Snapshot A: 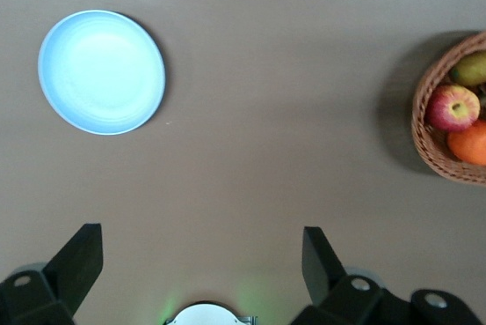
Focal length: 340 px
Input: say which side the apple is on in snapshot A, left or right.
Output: Right.
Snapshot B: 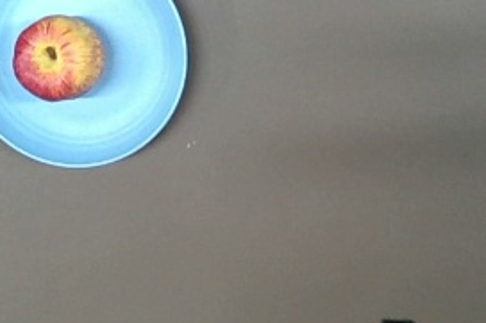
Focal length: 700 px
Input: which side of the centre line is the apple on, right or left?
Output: Left.
